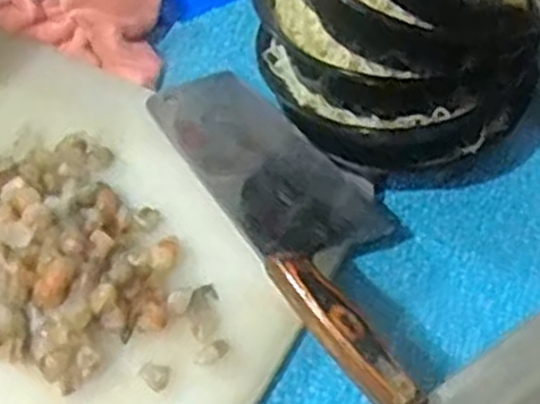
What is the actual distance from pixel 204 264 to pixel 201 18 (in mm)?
219

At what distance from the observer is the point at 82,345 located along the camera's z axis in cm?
50.6

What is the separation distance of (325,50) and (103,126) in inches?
6.95

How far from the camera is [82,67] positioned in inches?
25.05

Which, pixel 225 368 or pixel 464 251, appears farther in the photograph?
pixel 464 251

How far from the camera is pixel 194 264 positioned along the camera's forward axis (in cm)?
53.9

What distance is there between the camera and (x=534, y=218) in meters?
0.56

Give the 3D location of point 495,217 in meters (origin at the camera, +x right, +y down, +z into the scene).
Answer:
(0.146, 0.010, 0.561)

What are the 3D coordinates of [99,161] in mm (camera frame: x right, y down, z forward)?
(-109, -26, 581)

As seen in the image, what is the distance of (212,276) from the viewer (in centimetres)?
53.7

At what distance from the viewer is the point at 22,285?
1.701ft

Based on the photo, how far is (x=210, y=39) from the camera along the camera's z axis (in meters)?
0.66

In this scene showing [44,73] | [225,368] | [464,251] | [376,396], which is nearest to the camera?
[376,396]

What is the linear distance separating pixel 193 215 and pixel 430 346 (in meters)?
0.17

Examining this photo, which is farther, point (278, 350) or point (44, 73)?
point (44, 73)

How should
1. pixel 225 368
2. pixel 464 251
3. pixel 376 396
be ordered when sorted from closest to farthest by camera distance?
1. pixel 376 396
2. pixel 225 368
3. pixel 464 251

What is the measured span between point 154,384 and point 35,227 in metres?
0.11

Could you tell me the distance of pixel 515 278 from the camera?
1.758 feet

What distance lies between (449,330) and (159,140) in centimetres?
22.6

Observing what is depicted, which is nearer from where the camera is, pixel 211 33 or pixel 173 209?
pixel 173 209

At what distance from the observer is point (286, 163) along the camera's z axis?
23.76 inches

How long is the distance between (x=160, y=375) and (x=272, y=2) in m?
0.22

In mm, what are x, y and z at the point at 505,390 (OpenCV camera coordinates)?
(120, 96, 441)
